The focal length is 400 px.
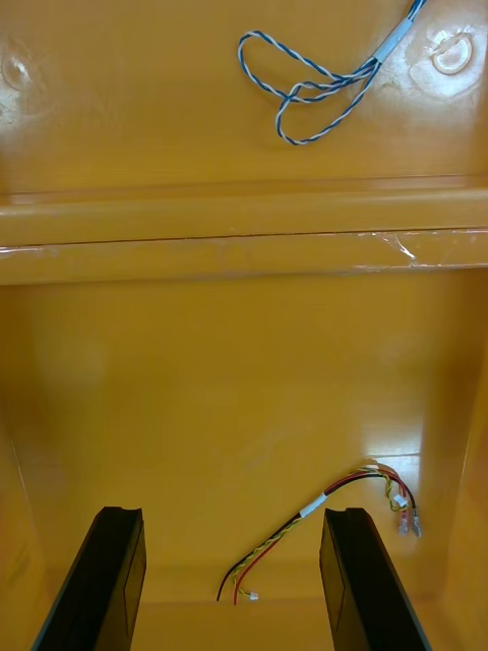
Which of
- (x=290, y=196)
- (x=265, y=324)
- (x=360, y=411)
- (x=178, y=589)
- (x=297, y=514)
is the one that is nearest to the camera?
(x=290, y=196)

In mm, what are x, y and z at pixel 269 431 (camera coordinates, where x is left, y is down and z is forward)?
(-22, 69, 260)

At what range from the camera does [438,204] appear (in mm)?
155

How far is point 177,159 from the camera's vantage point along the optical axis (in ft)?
0.674

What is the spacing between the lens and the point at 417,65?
0.193 m

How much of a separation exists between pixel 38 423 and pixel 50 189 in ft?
0.477

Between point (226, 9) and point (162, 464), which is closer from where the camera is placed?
point (226, 9)

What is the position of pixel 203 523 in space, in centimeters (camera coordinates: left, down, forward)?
(2.3, 14.1, 28.5)

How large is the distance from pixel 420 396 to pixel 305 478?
0.094m

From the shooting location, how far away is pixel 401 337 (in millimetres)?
240

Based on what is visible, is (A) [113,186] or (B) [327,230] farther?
(A) [113,186]

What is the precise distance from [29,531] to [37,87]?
0.910 feet

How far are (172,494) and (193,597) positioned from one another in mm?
101

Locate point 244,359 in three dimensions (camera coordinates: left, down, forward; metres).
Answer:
(-0.005, 0.021, 0.243)

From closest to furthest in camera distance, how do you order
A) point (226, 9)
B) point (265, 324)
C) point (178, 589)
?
point (226, 9)
point (265, 324)
point (178, 589)

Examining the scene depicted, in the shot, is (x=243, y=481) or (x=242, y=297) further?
(x=243, y=481)

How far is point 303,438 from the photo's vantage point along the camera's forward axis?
262mm

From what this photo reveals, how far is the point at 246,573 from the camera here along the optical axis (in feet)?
0.984

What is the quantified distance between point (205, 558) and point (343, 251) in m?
0.253

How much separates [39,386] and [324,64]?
0.239 meters

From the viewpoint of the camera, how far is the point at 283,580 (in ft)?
0.996

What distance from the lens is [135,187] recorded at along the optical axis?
209 mm

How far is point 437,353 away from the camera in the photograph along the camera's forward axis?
244 millimetres
